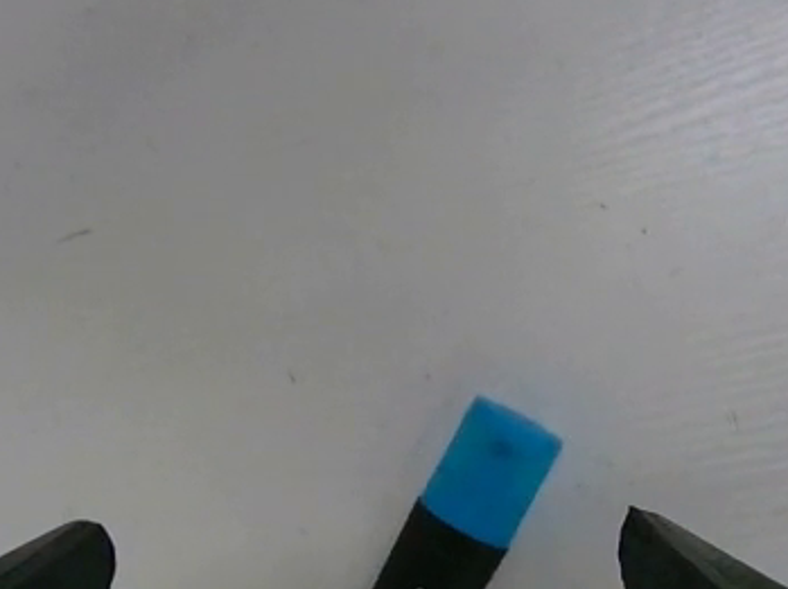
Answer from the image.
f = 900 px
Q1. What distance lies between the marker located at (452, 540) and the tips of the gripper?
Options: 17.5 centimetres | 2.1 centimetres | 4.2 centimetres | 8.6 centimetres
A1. 8.6 centimetres

